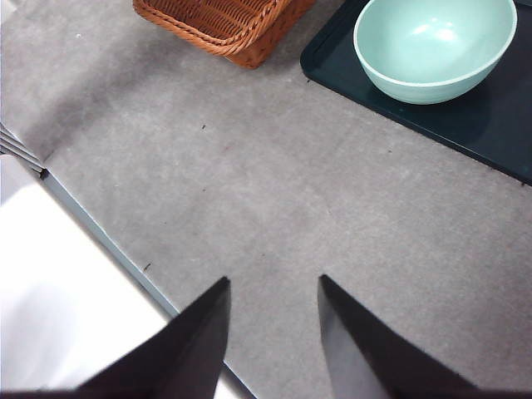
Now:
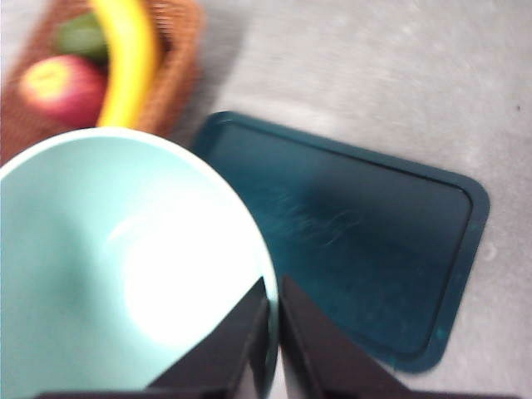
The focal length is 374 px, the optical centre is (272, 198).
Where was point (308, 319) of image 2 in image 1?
on the gripper
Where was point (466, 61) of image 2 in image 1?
out of view
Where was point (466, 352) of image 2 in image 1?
out of view
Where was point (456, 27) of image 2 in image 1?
out of view
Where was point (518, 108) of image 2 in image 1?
out of view
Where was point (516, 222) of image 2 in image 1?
out of view
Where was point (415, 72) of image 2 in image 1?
out of view
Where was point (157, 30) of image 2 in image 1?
out of view
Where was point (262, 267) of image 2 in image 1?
moved
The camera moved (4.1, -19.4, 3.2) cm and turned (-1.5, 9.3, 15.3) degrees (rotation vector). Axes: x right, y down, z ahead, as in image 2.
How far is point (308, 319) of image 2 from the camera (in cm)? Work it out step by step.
In image 1: it moves with the camera, so can't triangulate
Estimated depth ~ 9.1 cm
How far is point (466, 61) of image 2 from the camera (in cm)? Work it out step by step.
In image 1: out of view, so can't triangulate
Estimated depth ~ 33.6 cm
